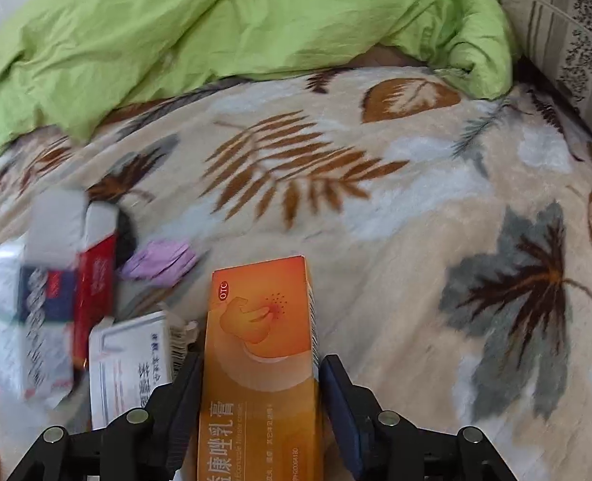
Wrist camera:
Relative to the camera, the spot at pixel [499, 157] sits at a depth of 20.2 centimeters.
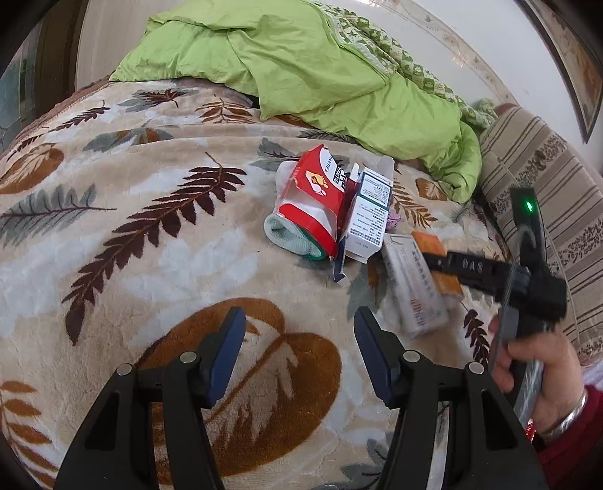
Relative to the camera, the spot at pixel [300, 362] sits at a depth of 14.3 centimeters.
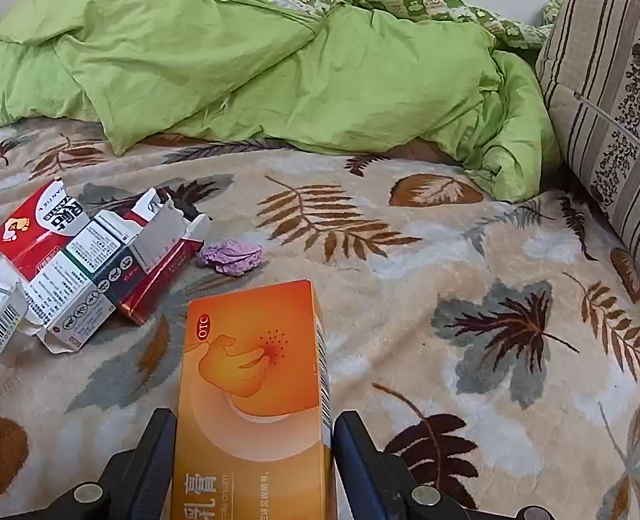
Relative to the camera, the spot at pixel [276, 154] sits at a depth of 50.4 centimeters.
